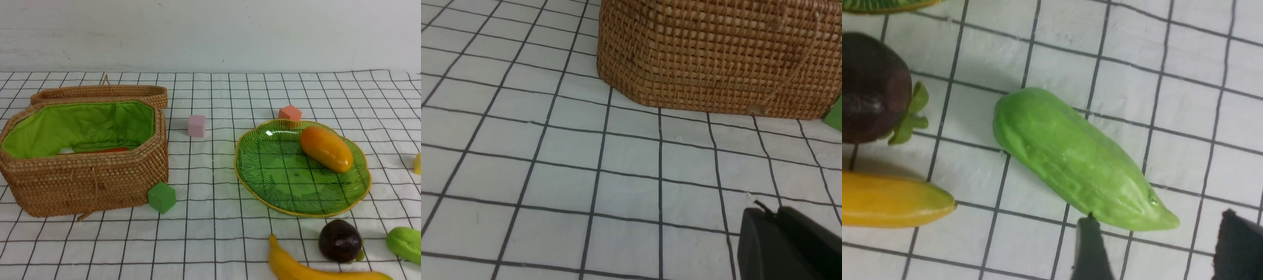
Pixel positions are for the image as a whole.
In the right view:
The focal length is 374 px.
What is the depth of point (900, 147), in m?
0.245
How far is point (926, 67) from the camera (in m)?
0.250
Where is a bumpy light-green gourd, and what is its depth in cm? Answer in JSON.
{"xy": [1076, 159], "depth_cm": 21.3}
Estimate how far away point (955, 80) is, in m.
0.252
